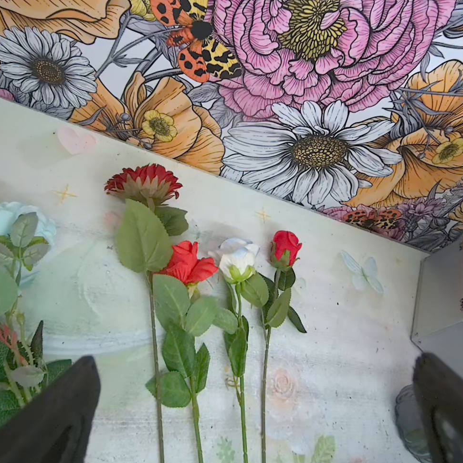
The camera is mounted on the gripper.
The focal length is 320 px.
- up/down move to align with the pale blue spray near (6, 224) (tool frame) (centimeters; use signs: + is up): -8.4
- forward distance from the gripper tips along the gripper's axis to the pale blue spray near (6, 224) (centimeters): 21.3
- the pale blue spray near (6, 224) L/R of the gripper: left
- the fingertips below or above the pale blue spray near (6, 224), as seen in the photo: below
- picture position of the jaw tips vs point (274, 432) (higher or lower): higher
